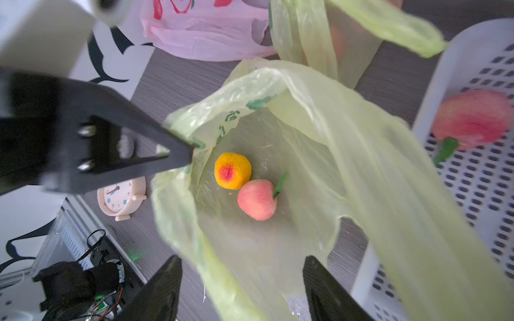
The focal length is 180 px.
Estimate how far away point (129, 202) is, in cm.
40.9
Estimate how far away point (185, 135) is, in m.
0.131
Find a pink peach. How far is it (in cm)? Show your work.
Location: (256, 201)
Edges: (238, 205), (272, 196)
Size in pixels = √((272 − 238)² + (205 − 196)²) = 35 px
Physical size ≈ 5.8 cm
Distance = focal length × physical size ÷ size in pixels = 180 × 5.8 ÷ 35 = 29.8 cm
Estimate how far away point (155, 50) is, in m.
0.501
